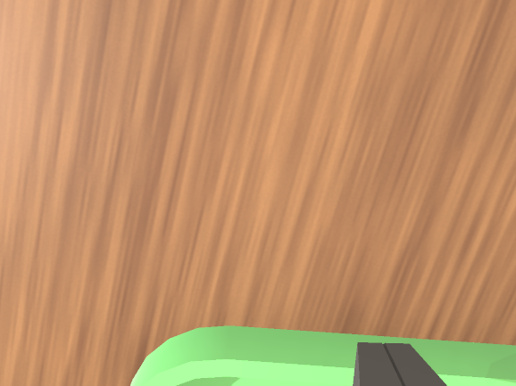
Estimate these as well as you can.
How deep is the spot at 445,179 relative to the fingertips, in the gripper's pointing direction? (in cm) No need to be exact.
-> 4cm
How deep is the spot at 130,283 relative to the fingertips, in the gripper's pointing direction?
A) 4cm B) 2cm
-> A
How deep is the spot at 370,317 relative to the fingertips, in the gripper's pointing direction?
A) 3cm B) 7cm
-> A
hmm, the spot at 445,179... left of my hand or right?
A) right B) left
-> A
left or right for the spot at 130,283
A) left B) right
-> A
